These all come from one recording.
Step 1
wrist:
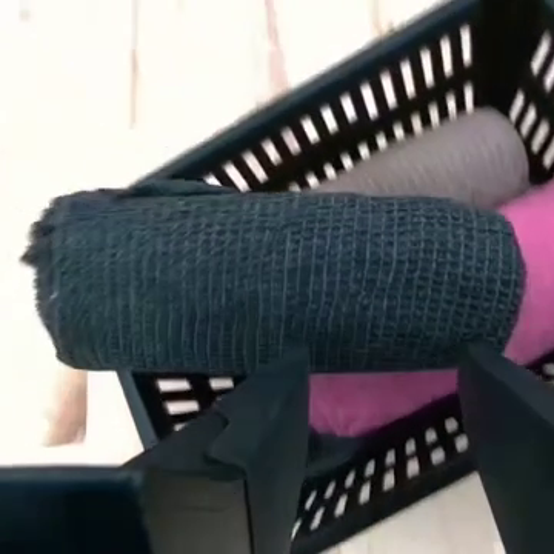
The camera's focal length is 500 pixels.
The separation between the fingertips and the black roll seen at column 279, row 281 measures 29 mm.
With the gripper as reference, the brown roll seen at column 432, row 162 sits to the right.
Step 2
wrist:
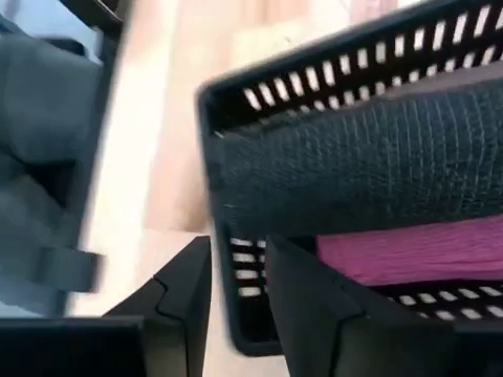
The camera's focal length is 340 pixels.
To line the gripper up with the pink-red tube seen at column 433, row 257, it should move 68 mm to the right and 5 mm down.
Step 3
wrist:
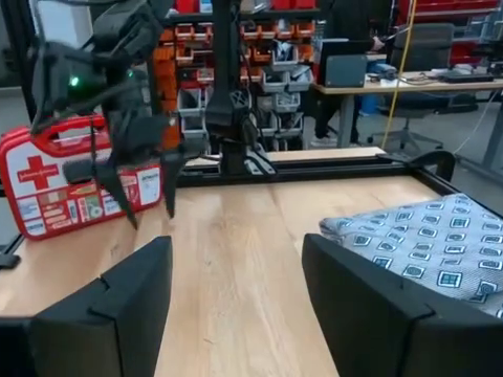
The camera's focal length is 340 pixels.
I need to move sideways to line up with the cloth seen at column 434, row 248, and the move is 245 mm to the right.
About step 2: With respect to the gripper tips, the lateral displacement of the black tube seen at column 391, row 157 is 43 mm to the right.
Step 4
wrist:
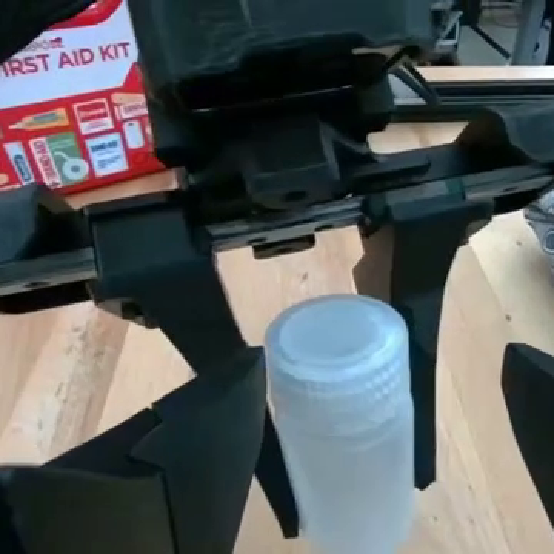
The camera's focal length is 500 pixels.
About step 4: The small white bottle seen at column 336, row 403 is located 14 mm from the end effector's fingertips.
